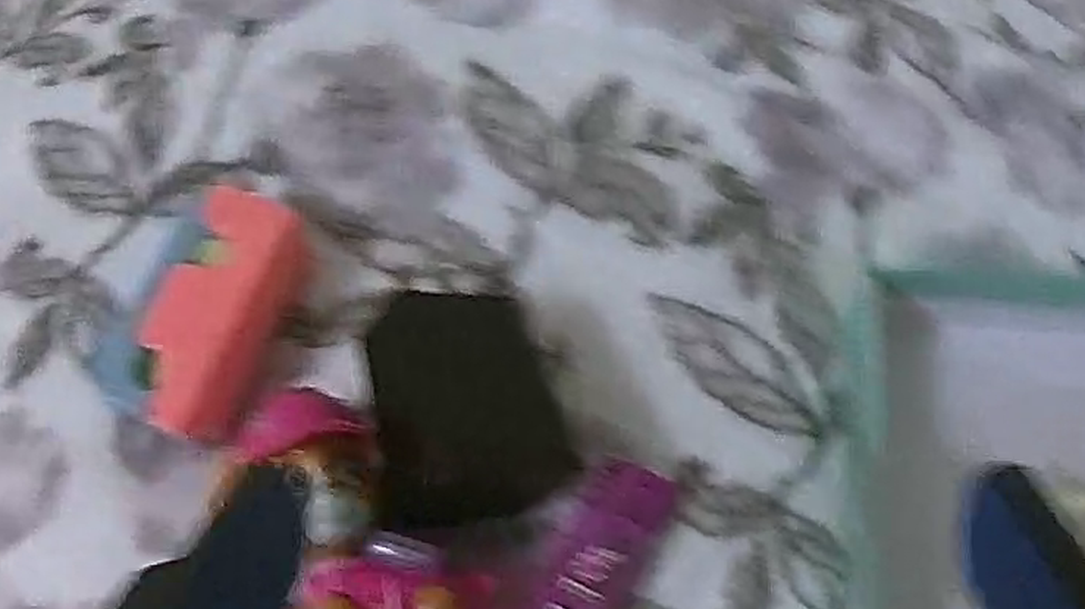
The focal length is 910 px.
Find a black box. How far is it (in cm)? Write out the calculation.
Pixel: (464, 410)
Edges: (373, 416), (559, 401)
Apparent span = √((559 − 373)² + (416 − 401)²) = 187 px
Real span ≈ 4.6 cm
Depth = focal length × real span ÷ apparent span = 910 × 4.6 ÷ 187 = 22.4 cm
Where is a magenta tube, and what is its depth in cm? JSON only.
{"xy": [574, 599], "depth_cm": 20.8}
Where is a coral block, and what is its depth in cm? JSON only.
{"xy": [232, 311], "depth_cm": 22.1}
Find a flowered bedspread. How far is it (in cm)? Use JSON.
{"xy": [49, 43], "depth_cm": 27.6}
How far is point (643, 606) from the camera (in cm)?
21.9
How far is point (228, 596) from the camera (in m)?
0.083
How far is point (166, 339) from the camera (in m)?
0.215
